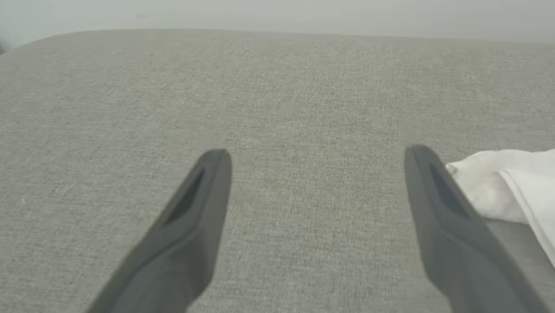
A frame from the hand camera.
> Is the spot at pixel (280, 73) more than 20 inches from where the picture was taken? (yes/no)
no
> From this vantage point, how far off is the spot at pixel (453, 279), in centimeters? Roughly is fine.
The depth is 7 centimeters.
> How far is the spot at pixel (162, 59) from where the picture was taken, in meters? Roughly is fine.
Looks like 0.39 meters.
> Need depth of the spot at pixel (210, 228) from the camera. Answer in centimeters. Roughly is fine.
It's roughly 9 centimeters from the lens.
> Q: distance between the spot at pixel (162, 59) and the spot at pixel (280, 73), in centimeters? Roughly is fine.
Just about 11 centimeters.
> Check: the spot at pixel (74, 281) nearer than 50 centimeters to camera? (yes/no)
yes
